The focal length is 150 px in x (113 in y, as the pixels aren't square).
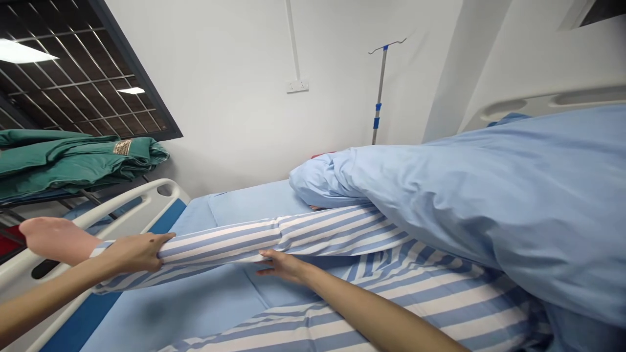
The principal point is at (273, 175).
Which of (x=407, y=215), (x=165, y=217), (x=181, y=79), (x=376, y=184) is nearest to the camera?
(x=407, y=215)

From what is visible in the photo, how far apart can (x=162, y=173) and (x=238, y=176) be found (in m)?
0.593

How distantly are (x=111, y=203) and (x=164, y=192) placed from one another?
0.943 m

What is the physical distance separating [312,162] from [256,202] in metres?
0.378

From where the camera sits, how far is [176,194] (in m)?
0.827

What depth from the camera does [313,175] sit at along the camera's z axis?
55.3 centimetres

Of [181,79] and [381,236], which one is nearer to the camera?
[381,236]

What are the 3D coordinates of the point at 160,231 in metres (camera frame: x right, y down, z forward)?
(-0.455, 0.298, 0.609)

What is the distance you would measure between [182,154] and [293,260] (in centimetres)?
122.1

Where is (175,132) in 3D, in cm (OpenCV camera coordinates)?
(-73.4, -42.3, 113.4)

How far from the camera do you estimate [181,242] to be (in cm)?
31.6

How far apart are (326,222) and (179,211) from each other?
0.733 meters

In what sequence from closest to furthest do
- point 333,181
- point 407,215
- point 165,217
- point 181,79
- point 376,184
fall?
point 407,215
point 376,184
point 333,181
point 165,217
point 181,79

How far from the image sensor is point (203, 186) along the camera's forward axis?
122.5cm

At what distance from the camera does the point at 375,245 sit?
0.360 meters

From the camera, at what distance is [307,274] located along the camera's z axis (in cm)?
28.9

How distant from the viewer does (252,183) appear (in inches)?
47.03

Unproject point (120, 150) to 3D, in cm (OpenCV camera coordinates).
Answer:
(-84.9, -18.3, 84.0)

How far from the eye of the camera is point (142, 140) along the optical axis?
0.974 meters

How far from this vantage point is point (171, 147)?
1.164 metres

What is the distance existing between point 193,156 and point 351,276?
1.258 meters

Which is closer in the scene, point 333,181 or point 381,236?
point 381,236

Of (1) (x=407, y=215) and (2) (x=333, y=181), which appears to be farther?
(2) (x=333, y=181)
